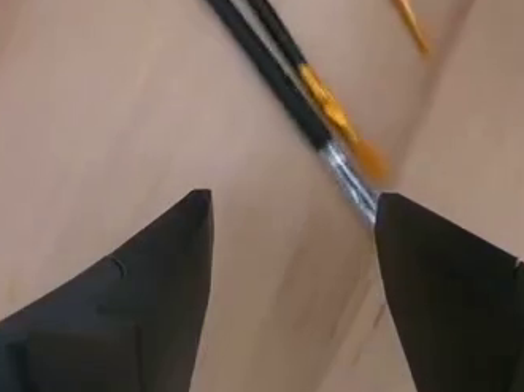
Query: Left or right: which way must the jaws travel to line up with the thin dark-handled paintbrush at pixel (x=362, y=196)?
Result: Right.
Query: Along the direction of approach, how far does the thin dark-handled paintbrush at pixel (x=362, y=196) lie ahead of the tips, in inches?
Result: 1.8 inches.
